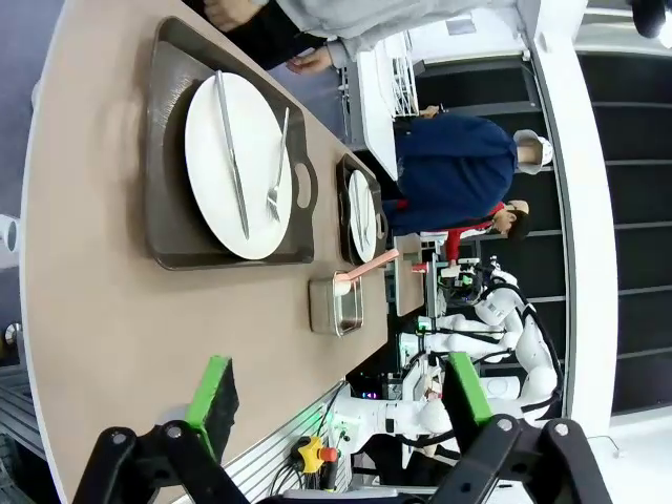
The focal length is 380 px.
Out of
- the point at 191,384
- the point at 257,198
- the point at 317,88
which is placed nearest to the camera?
the point at 191,384

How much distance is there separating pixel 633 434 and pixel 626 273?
1.765 metres

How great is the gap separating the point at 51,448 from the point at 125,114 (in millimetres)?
313

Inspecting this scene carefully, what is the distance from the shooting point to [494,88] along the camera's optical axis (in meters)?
4.014

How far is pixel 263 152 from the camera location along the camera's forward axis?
0.552 meters

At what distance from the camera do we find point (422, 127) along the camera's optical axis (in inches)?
79.95

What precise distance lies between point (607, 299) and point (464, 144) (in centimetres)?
285.6

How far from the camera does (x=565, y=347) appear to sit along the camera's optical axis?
11.934 ft

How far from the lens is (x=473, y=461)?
85 mm

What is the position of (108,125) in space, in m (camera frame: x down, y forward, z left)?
(-0.125, 0.302, 0.214)

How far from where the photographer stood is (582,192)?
345.5 centimetres

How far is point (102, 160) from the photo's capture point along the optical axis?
297mm

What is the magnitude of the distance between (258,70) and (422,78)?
438.3 centimetres

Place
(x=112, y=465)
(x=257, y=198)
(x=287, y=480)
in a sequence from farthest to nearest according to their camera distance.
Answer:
(x=287, y=480) → (x=257, y=198) → (x=112, y=465)

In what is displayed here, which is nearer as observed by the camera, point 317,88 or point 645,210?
point 317,88

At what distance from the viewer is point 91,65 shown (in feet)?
0.900

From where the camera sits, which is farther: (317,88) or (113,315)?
(317,88)

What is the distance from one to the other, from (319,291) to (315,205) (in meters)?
0.189

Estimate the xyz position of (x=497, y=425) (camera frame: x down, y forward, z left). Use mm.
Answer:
(48, 96, -47)

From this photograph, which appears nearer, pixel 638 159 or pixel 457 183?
pixel 457 183

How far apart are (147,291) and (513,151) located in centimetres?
192.7

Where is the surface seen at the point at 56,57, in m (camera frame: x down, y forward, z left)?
(-0.175, 0.235, 0.242)

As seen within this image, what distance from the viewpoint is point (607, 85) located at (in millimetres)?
3300
